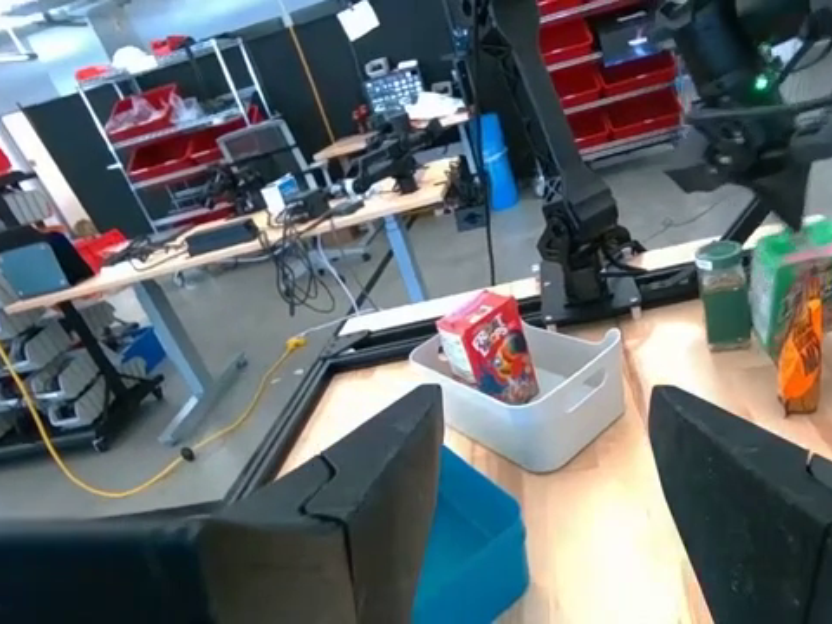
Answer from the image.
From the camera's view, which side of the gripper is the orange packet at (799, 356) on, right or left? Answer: right
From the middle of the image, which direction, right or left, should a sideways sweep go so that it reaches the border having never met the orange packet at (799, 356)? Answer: left
